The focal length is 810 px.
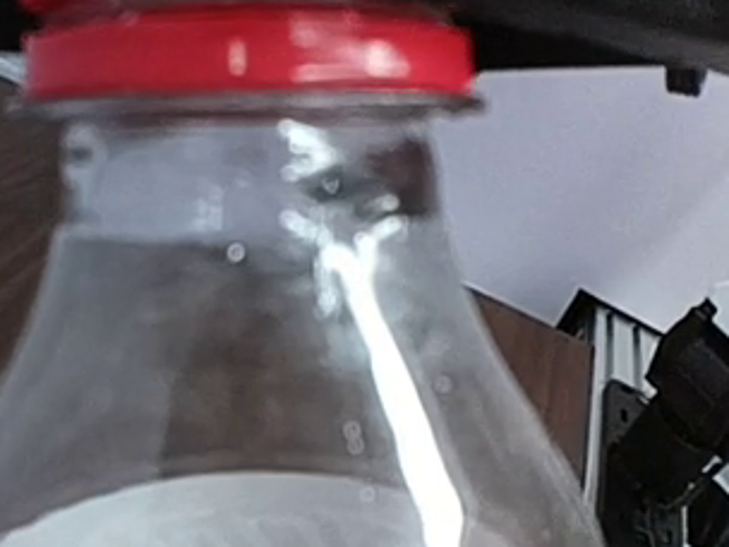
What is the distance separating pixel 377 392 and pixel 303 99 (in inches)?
0.85

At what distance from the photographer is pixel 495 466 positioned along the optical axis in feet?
0.20

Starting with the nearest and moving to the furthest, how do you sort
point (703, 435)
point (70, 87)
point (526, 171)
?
point (70, 87) < point (703, 435) < point (526, 171)

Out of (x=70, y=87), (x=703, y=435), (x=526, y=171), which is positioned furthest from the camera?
(x=526, y=171)

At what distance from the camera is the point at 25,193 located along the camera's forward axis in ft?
1.92

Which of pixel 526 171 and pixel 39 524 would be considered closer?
pixel 39 524

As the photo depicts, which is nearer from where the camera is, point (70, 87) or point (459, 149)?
point (70, 87)

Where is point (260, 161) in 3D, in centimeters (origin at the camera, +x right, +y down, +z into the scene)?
(-0.6, -0.7, 5.0)

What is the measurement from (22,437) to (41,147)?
0.65 meters

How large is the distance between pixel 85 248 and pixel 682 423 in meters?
0.52

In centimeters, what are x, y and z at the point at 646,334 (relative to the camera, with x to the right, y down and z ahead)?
(27.4, 5.8, 75.2)

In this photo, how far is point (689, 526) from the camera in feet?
1.78

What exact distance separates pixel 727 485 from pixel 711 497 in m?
0.04

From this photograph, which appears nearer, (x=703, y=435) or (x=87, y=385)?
(x=87, y=385)

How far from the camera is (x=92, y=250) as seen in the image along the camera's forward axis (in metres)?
0.06

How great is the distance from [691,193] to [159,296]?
2.337 feet

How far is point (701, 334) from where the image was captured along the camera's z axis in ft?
1.58

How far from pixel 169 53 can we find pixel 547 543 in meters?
0.05

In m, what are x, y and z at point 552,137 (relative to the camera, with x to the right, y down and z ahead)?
(0.169, -0.119, 0.700)

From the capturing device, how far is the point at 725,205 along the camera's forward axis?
2.251ft

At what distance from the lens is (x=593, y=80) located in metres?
0.67

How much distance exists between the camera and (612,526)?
505 mm

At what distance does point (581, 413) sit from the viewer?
0.61 m
